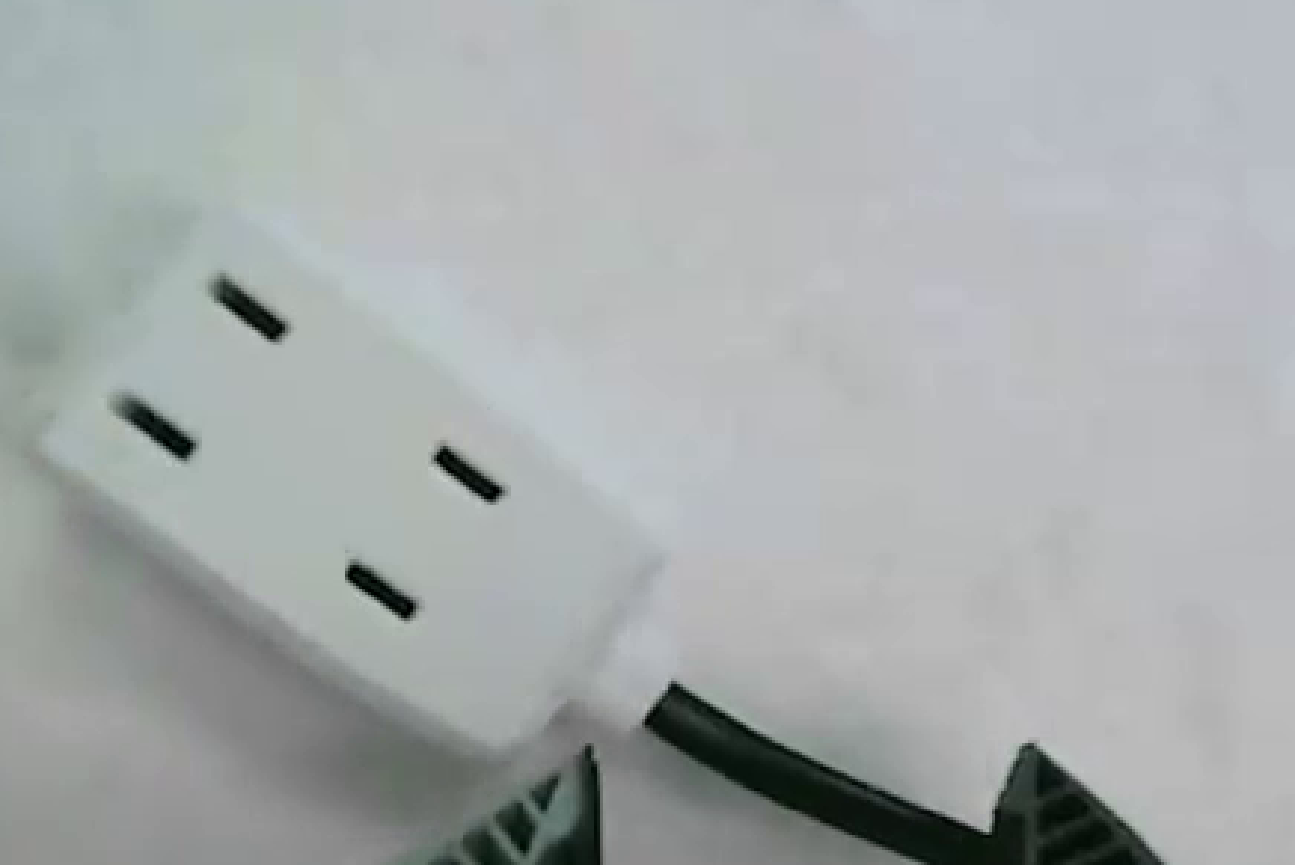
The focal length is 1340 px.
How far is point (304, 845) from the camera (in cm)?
13.3
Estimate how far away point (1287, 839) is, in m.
0.142
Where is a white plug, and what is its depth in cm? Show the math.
Pixel: (292, 435)
Edge pixels: (136, 320), (643, 709)
Size in the image = √((643 - 136)² + (709 - 320)²) = 639 px
Physical size ≈ 5.7 cm
Depth = focal length × physical size / size in the image = 1340 × 5.7 / 639 = 12.0 cm
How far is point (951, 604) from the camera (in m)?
0.140
